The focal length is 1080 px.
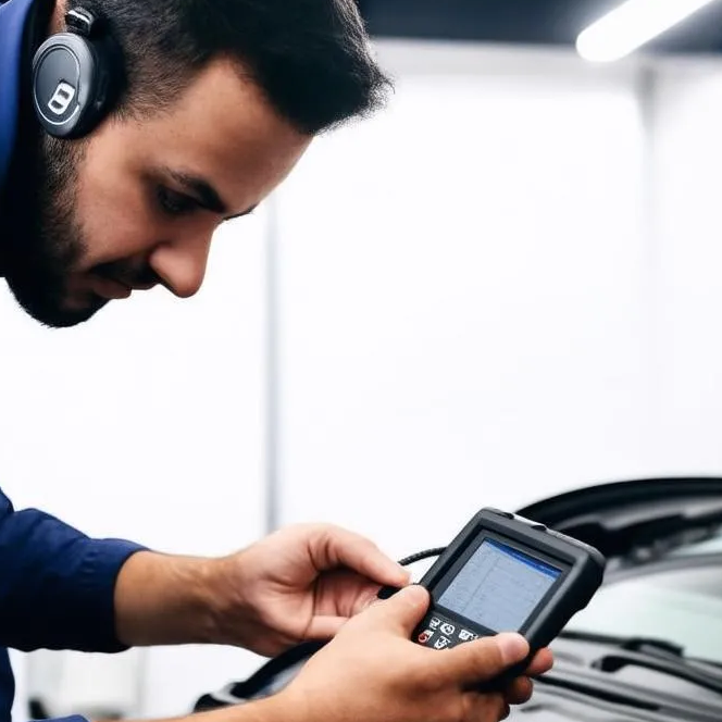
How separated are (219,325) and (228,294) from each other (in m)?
0.11

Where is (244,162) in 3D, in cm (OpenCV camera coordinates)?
(-11, -18, 101)

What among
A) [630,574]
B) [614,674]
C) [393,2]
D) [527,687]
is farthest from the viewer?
[393,2]

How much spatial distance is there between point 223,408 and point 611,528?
189 centimetres

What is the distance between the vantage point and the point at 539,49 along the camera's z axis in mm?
3640

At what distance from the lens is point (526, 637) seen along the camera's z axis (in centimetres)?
86

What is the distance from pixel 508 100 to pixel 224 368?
4.70ft

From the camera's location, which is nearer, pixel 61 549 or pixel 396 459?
pixel 61 549

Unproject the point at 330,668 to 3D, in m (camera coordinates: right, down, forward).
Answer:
(-0.02, 0.23, 0.79)

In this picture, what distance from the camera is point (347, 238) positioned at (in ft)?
11.7

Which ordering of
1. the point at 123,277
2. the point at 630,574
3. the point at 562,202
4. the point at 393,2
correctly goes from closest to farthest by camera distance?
the point at 123,277 → the point at 630,574 → the point at 393,2 → the point at 562,202

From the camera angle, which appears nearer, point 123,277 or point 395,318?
point 123,277

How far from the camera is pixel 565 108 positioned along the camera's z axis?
12.8 ft

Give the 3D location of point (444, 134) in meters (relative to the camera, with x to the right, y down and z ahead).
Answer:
(0.29, -0.78, 3.74)

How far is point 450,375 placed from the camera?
3640 millimetres

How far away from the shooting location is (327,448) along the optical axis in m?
3.46

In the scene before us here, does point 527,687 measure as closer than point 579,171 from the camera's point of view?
Yes

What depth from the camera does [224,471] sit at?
3.28m

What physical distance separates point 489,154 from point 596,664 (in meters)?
2.65

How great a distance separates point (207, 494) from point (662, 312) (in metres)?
1.82

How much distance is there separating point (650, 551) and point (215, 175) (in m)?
0.98

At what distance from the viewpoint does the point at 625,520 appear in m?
1.58

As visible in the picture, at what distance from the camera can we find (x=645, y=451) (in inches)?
155
